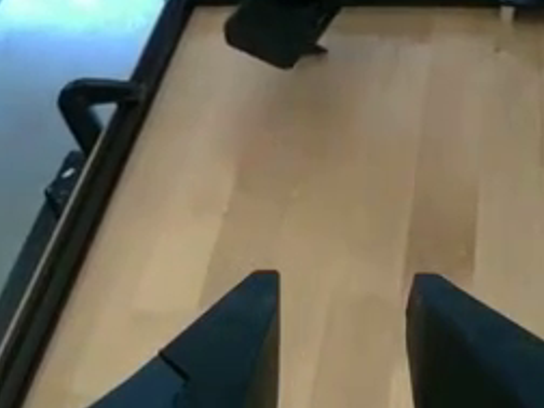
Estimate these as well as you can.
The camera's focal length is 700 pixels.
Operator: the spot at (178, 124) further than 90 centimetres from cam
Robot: No
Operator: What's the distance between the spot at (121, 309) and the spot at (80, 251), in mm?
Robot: Roughly 64 millimetres
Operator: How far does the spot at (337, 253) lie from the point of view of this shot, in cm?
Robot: Roughly 50.9 centimetres
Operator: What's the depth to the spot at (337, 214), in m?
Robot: Roughly 0.530 metres
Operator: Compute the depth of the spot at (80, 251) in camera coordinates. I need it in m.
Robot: Roughly 0.543 metres
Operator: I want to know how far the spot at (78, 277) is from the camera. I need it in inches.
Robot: Roughly 21.1 inches
